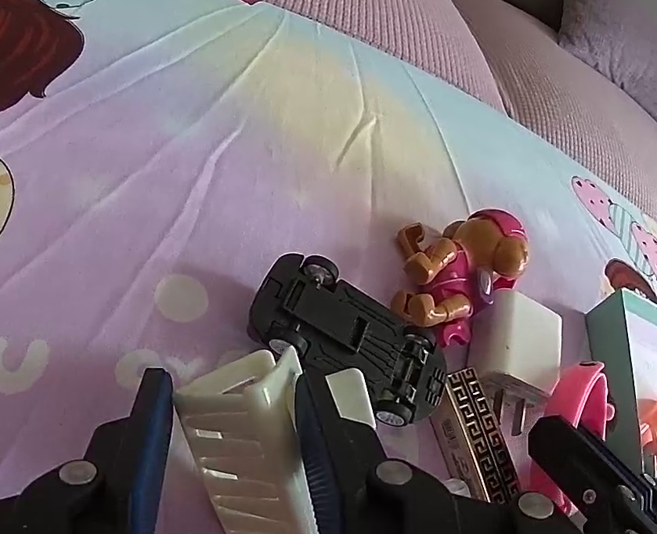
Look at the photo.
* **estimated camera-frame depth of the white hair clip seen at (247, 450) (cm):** 11
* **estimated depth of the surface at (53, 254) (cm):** 14
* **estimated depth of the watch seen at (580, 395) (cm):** 16
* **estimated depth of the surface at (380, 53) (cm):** 34
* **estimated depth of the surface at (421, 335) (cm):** 17
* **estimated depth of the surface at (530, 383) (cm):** 18
